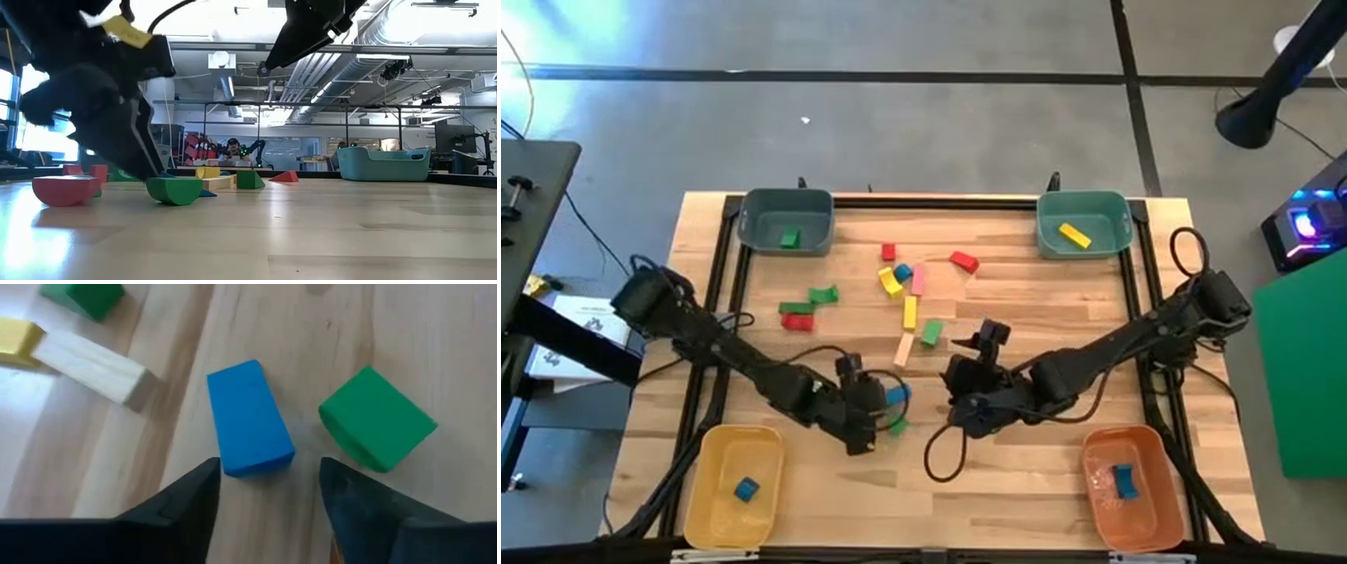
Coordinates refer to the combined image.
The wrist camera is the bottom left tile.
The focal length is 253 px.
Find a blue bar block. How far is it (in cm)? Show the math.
Pixel: (248, 428)
Opposite edges: (216, 431), (277, 410)
Span in the image = √((277 − 216)² + (431 − 410)²) = 65 px
Actual span ≈ 2.9 cm
Depth = focal length × actual span / span in the image = 253 × 2.9 / 65 = 11.3 cm
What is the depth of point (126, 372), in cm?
13.4
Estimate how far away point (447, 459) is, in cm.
11.9
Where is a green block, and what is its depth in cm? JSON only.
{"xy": [376, 428], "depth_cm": 10.5}
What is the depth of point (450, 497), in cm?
11.5
